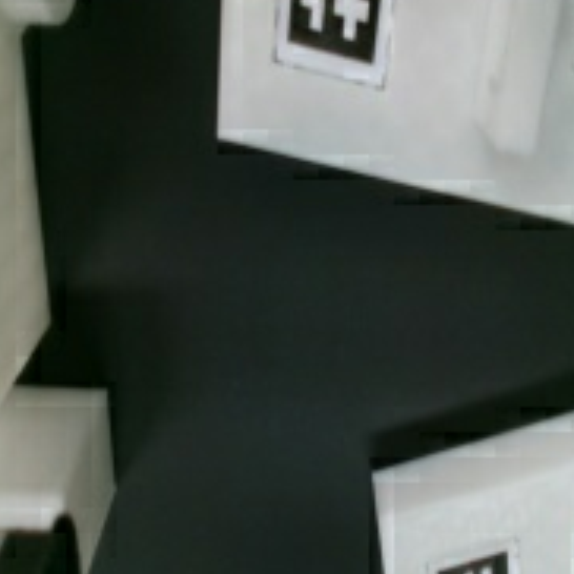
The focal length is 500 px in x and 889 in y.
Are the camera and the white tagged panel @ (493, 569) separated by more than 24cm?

no

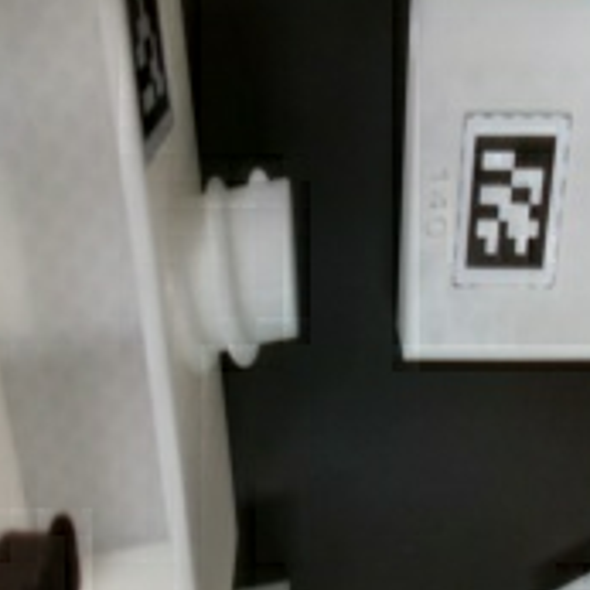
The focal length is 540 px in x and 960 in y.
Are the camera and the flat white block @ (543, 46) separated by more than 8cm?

yes

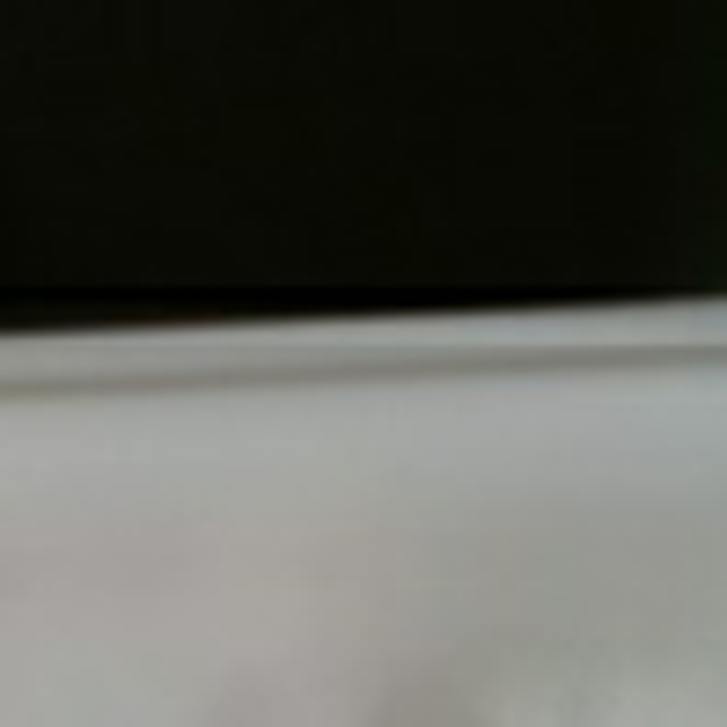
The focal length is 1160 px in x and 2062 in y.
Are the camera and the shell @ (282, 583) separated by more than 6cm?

yes

